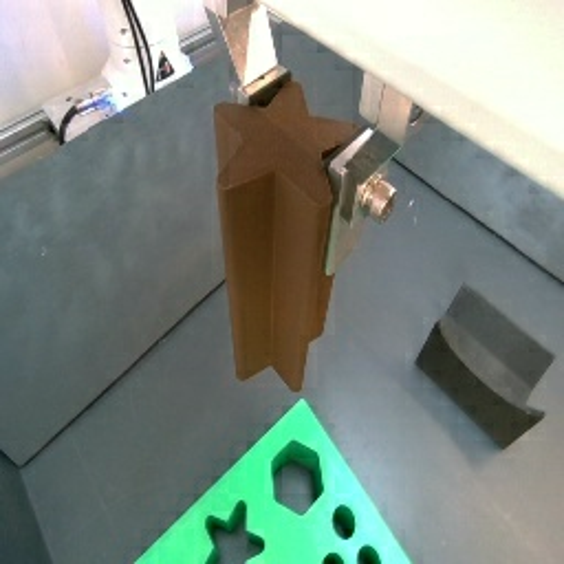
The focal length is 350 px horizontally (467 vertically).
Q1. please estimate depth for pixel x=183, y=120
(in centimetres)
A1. Somewhere near 46.1 centimetres.

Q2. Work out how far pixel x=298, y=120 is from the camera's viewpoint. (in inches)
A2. It's roughly 5.4 inches from the lens.

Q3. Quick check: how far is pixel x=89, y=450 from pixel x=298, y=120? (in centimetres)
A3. The distance is about 38.7 centimetres.

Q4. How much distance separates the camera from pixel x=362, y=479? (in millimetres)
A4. It's 379 millimetres away.

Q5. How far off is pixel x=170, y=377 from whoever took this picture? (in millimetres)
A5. About 435 millimetres from the camera.

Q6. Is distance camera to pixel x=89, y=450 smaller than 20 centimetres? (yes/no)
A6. No

